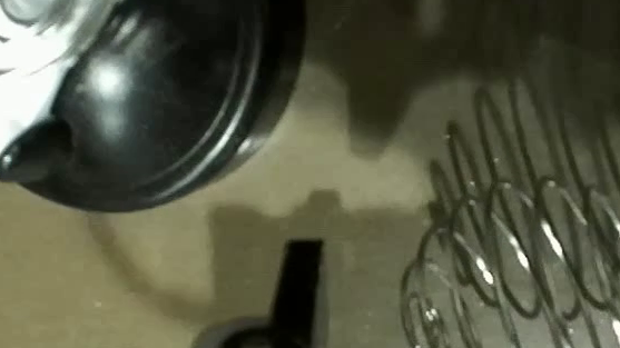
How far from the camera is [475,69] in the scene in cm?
18.5

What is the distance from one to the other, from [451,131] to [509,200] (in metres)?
0.021

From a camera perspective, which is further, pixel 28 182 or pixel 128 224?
pixel 128 224

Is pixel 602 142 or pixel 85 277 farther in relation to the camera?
pixel 85 277

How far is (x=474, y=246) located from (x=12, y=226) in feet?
0.430

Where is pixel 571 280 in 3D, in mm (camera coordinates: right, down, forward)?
(62, 25, 187)

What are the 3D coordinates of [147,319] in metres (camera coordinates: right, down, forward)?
(-0.044, 0.041, 0.231)

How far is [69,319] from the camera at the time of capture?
0.787 ft

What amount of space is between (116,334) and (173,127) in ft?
0.251

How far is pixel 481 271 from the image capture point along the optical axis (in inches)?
7.64

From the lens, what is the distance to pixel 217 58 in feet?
0.597

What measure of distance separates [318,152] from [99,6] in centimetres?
6.7

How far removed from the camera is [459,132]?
0.190m

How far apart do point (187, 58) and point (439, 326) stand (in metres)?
0.088

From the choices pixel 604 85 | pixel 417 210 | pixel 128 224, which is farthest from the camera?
pixel 128 224

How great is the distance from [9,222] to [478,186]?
134 mm

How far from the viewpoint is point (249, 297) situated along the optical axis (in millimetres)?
218

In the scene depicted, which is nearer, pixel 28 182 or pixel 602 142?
pixel 602 142

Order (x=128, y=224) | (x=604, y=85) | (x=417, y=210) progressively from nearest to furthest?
(x=604, y=85) → (x=417, y=210) → (x=128, y=224)

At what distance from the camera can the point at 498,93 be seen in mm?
185

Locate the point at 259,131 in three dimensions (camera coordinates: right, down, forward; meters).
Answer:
(-0.012, -0.010, 0.199)

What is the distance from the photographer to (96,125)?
0.614ft

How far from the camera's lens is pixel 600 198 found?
0.594 feet
